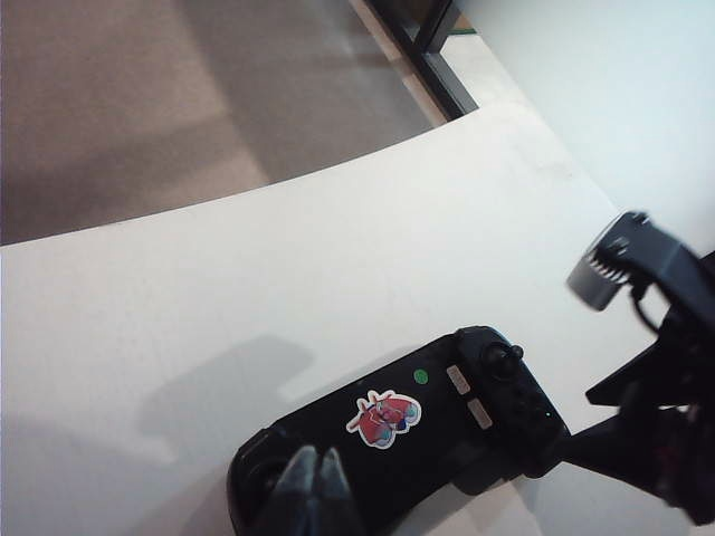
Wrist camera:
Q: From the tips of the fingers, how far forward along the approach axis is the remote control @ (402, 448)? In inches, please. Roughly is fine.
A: Still 6in.
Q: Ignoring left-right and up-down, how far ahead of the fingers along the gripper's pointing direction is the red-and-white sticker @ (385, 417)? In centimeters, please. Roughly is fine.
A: About 17cm along the axis.
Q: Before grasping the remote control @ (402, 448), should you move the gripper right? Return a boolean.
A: true
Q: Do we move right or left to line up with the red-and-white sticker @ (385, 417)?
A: My answer: right.
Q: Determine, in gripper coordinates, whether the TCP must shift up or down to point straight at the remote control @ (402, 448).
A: You'd move down.
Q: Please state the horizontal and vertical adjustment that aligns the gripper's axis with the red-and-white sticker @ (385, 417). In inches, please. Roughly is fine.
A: Shift 1in to the right and 6in down.
